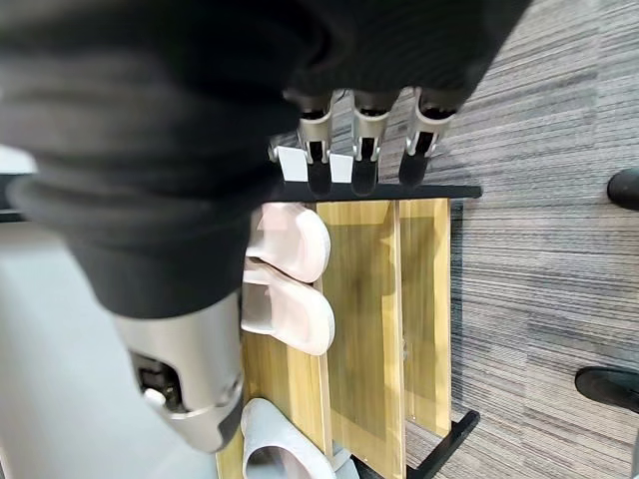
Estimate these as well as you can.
Can you tell how far pixel (292, 214) is from the camera?
a: 0.166 m
b: 0.364 m
b
distance from camera to pixel (226, 289)?
a: 0.062 m
b: 0.131 m
a
Is pixel (43, 383) nearer the camera than pixel (163, 388), or is it the reverse?
a: pixel (163, 388)
b: pixel (43, 383)
a
Tell me: pixel (376, 443) or pixel (291, 206), which is nearer the camera?
a: pixel (291, 206)
b: pixel (376, 443)
a
Tell me how far into the scene pixel (29, 441) sits, measured from the camera.
a: 0.373 m
b: 0.557 m
a
How far would I have to move to get from pixel (163, 388) to pixel (29, 441) in a straight line?
a: 0.107 m
b: 0.483 m
c: 0.227 m
b
